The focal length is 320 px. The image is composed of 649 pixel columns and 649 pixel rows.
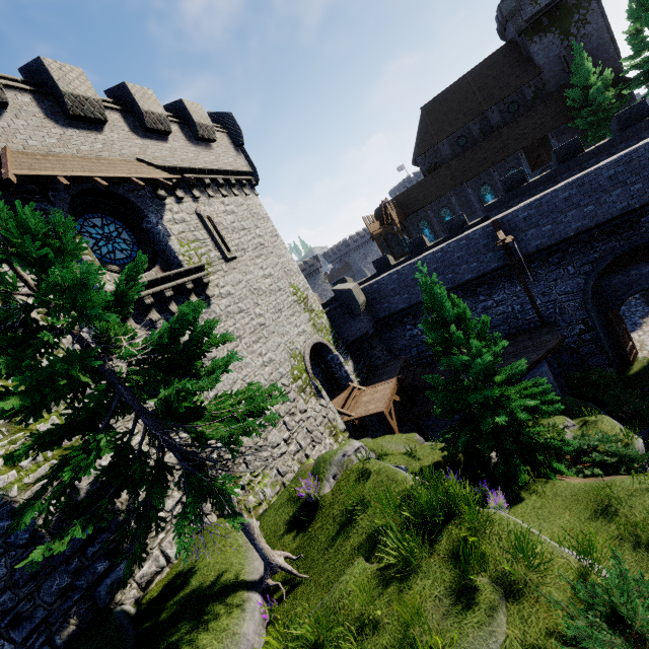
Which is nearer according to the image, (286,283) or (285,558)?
(285,558)

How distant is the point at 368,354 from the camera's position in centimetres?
2214

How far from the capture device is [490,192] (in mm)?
38938

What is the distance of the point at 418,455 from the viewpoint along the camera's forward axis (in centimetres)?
1348

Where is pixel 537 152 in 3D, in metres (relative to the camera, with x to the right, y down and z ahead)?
(23.56, -18.97, 35.81)

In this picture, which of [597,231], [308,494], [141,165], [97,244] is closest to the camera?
[308,494]

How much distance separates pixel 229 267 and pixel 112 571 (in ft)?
37.1

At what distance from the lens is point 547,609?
15.0 feet

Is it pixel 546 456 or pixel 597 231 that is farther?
pixel 597 231

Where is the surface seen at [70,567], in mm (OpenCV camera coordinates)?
(-5302, 5069, 6773)

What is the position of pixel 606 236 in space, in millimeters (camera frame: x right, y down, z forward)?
(14700, -4566, 16891)

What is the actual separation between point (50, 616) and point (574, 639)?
28.8 feet

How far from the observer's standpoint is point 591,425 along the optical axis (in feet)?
39.6

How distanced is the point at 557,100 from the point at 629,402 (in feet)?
117

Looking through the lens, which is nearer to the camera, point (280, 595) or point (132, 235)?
point (280, 595)

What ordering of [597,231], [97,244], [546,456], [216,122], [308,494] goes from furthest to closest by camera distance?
[216,122], [597,231], [97,244], [546,456], [308,494]

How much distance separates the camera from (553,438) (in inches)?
432

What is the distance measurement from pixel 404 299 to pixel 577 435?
1220 centimetres

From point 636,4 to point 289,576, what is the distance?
158ft

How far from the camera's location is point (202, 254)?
14.0 meters

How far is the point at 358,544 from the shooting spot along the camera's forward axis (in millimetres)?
6918

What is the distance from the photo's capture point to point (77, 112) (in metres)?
10.9

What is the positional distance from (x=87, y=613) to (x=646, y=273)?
26.3 meters
